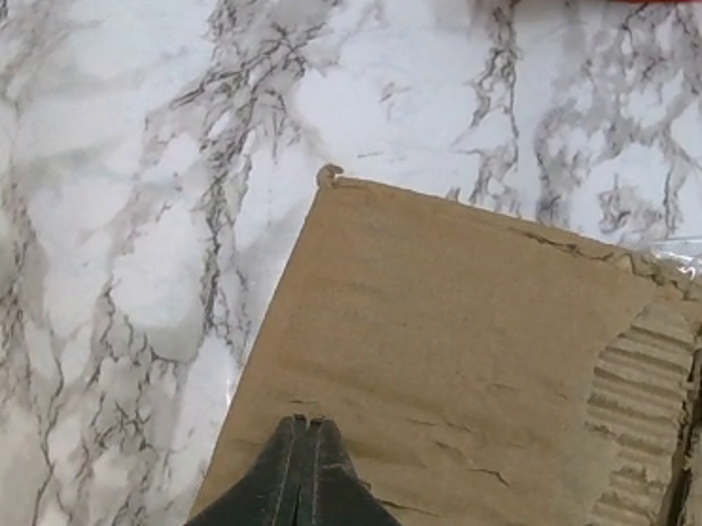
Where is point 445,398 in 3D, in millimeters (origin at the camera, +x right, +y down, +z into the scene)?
(19, 28, 151)

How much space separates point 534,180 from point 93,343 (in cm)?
23.9

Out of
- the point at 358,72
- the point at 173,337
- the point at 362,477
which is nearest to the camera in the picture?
the point at 362,477

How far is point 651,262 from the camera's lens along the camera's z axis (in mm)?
168

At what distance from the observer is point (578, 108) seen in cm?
42.2

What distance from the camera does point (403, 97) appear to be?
415 millimetres

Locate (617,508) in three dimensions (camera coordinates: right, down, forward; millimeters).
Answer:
(54, 49, 144)

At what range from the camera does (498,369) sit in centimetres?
15.4

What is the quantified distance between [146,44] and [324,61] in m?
0.097

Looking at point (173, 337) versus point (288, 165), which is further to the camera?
point (288, 165)

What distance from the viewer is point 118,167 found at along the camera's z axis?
38.2 centimetres

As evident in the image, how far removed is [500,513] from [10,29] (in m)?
0.386

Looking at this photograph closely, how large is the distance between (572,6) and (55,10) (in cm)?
29.3

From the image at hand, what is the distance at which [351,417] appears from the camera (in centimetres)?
14.8

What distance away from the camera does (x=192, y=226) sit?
1.220ft

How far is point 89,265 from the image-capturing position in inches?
14.12

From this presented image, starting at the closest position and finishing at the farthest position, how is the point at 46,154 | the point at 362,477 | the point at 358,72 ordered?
the point at 362,477
the point at 46,154
the point at 358,72

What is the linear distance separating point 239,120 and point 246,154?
0.021m

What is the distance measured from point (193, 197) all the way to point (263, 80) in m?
0.080

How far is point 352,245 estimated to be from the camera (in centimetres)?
16.6

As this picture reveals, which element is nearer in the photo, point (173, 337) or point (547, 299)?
point (547, 299)

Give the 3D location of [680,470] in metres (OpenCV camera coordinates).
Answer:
(0.067, 0.042, 0.148)

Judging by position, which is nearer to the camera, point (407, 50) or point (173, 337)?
point (173, 337)
